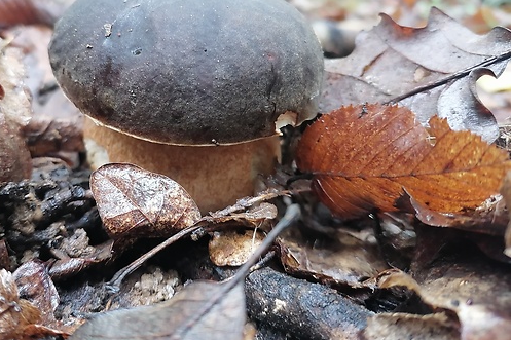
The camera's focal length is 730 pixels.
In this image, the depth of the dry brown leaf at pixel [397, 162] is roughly 0.199 metres.
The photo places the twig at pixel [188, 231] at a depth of 0.199 metres.
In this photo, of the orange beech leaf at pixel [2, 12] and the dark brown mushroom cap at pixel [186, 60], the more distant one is the orange beech leaf.
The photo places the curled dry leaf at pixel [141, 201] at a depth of 0.200 metres.
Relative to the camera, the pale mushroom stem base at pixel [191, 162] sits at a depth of 0.225 metres.
